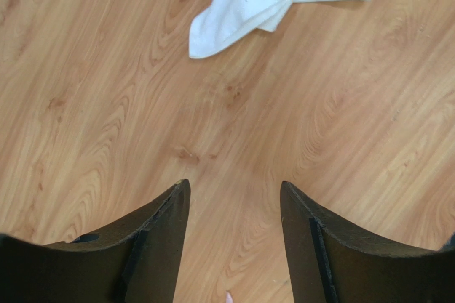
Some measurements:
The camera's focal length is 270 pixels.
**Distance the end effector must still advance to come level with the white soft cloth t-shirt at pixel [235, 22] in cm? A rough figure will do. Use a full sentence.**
The forward offset of the white soft cloth t-shirt at pixel [235, 22] from the gripper's fingertips along the approach axis is 18 cm.

